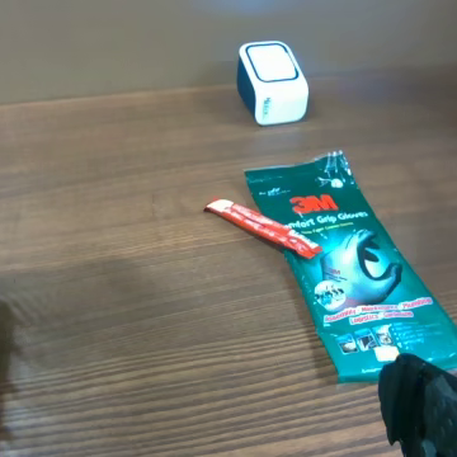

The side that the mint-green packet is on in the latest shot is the right.
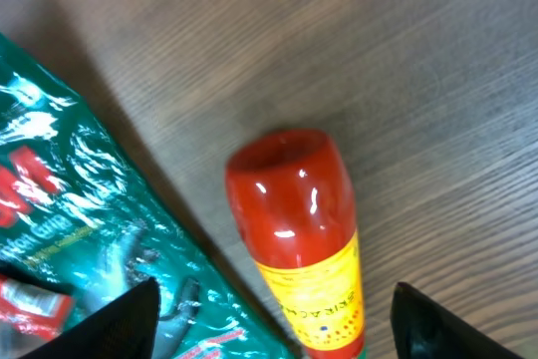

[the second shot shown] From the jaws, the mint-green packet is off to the left as seen in the photo.
